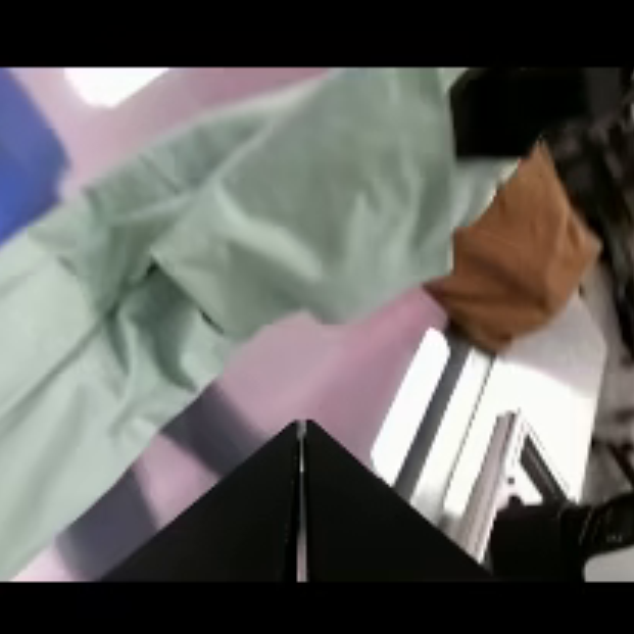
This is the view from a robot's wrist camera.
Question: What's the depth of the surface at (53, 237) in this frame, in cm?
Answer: Around 42.4cm

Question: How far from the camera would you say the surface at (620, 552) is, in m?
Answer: Around 0.661m

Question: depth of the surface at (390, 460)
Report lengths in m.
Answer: Around 0.693m

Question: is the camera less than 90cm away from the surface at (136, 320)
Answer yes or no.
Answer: Yes

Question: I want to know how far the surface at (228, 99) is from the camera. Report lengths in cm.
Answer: Around 63.8cm

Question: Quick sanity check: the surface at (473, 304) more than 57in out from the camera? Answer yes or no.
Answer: No

